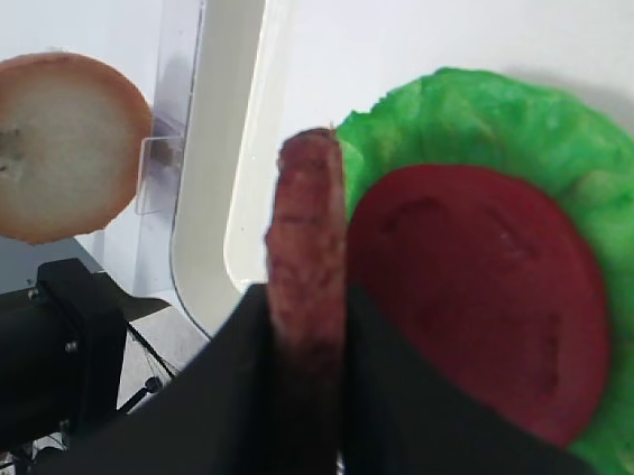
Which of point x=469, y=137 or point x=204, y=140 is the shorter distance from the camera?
Point x=469, y=137
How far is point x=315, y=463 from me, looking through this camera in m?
0.096 m
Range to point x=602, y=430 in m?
0.134 m
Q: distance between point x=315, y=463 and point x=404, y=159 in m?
0.093 m
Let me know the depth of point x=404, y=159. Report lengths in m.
0.161 m
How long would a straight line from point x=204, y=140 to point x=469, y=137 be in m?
0.129 m
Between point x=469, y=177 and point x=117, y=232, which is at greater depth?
Point x=117, y=232
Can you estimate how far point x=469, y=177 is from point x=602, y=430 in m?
0.067 m
